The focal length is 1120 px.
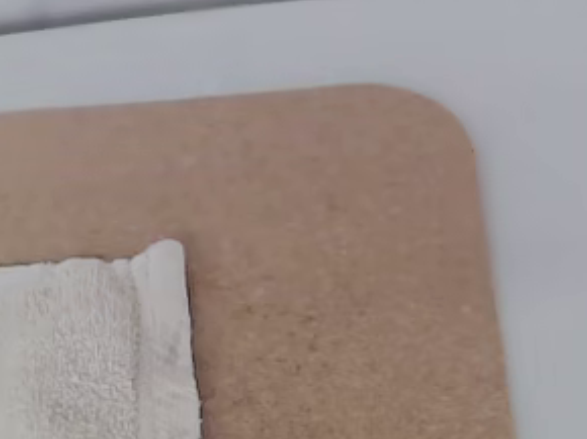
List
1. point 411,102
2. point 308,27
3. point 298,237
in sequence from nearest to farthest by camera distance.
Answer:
point 298,237 → point 411,102 → point 308,27

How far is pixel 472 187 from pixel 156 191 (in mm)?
110

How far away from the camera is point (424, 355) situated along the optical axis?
1.110ft

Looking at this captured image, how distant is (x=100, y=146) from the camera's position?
16.15 inches

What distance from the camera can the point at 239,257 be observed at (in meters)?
0.37

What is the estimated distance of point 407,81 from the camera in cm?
41.8

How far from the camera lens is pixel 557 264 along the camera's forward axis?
1.170 ft

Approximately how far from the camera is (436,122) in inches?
15.69

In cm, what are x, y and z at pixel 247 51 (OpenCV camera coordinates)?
(-1.8, -6.6, 43.8)

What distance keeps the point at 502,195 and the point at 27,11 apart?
21.69 inches

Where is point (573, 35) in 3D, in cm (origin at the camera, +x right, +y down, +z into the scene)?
(11.0, -7.2, 42.5)

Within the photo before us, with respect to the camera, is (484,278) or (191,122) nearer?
(484,278)

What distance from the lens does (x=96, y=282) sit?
36.9 cm

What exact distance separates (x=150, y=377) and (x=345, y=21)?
0.578 feet

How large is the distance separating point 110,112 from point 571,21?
0.609 feet

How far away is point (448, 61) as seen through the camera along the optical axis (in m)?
0.42

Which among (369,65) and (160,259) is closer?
(160,259)

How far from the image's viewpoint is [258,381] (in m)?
0.34

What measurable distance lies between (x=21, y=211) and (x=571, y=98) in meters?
0.21

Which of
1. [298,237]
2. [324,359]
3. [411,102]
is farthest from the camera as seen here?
[411,102]

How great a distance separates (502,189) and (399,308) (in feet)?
0.20

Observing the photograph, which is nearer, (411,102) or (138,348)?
(138,348)

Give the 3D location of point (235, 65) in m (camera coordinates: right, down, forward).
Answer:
(-0.023, -0.060, 0.433)
